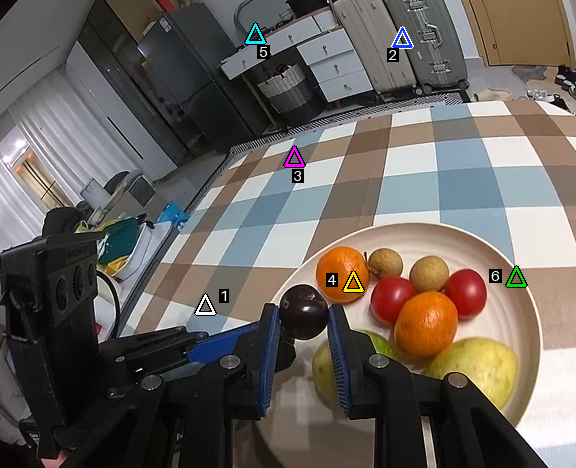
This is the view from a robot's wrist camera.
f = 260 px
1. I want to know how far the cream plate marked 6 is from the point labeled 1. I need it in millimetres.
306mm
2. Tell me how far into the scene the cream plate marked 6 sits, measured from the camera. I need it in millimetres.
111mm
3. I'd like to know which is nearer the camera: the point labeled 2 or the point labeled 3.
The point labeled 3
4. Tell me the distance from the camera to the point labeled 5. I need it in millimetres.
1769mm
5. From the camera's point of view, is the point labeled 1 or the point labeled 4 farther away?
The point labeled 1
